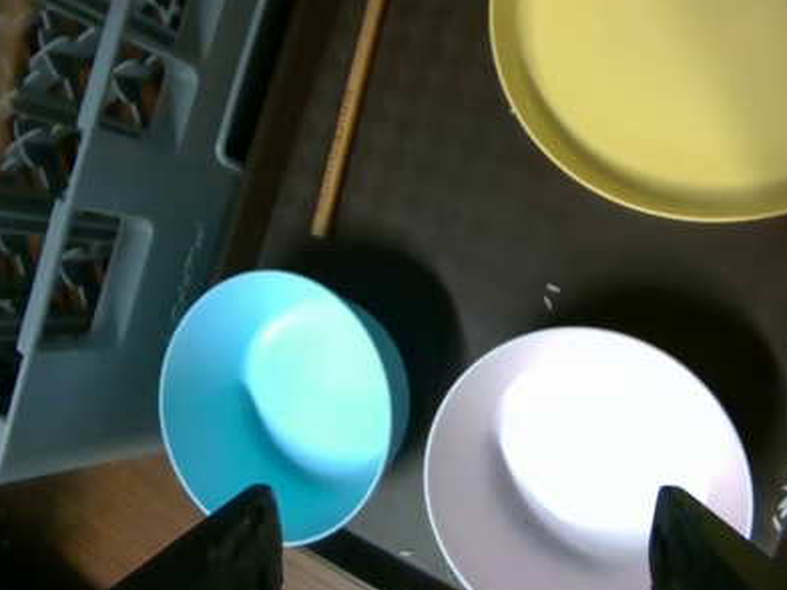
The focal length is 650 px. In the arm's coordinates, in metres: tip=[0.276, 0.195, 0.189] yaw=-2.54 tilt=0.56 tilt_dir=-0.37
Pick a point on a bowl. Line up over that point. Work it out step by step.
Bowl: pixel (577, 424)
Where the gripper would land: (607, 400)
Gap right in the picture ≈ -0.013 m
Gap up in the picture ≈ -0.010 m
Picture right, in the arm's axes = (cos(yaw), sin(yaw)) = (cos(-2.54), sin(-2.54)) = (-0.824, -0.566)
Picture up, in the arm's axes = (-sin(yaw), cos(yaw)) = (0.566, -0.824)
Move = gap right * picture right + gap up * picture up = -0.013 * (-0.824, -0.566) + (-0.010) * (0.566, -0.824) = (0.005, 0.016) m
Goal = tip + move = (0.276, 0.195) + (0.005, 0.016) = (0.281, 0.211) m
Distance to move = sqrt(0.005^2 + 0.016^2) = 0.017 m
Lined up already (within 0.02 m)? 0.017 < 0.02, so yes
